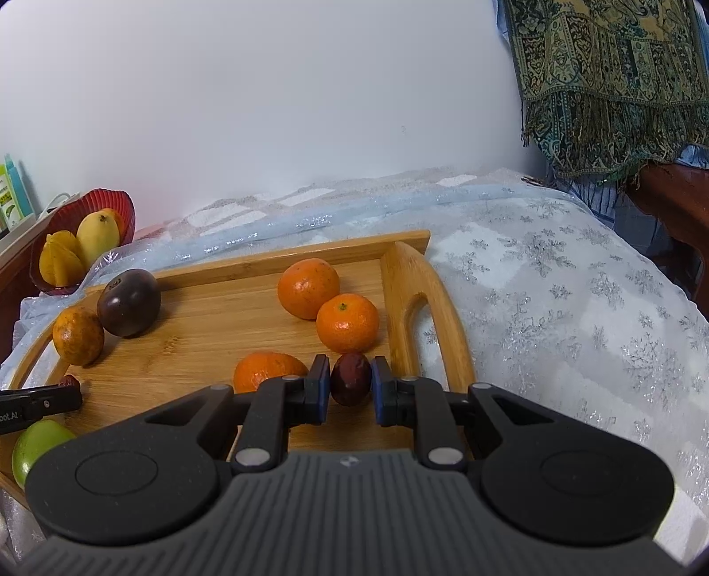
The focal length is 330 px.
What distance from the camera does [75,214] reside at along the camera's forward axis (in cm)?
44.0

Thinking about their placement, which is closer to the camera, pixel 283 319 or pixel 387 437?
pixel 387 437

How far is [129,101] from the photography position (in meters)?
0.471

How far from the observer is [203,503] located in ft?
0.136

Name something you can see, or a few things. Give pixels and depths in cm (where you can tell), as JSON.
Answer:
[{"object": "green fruit", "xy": [37, 445]}, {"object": "snowflake-patterned cloth", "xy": [553, 288], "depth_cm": 22.6}, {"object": "smooth dark date", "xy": [350, 384], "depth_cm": 13.2}]

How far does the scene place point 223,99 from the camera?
49.9 cm

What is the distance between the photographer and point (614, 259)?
0.243 m

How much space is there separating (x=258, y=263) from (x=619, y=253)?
0.353 meters

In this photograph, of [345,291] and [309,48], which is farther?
[309,48]

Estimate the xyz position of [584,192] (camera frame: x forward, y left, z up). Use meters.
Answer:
(0.444, -0.399, 0.153)

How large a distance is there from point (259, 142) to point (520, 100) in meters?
0.504

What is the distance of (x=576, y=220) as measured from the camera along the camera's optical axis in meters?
0.319

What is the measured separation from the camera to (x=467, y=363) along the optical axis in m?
0.138

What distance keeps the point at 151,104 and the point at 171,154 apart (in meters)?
0.115

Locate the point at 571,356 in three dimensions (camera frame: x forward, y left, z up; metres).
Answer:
(0.172, -0.140, -0.047)

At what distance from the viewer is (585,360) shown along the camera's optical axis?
166 mm

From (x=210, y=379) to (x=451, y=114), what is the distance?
0.570 m

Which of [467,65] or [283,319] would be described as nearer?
[283,319]
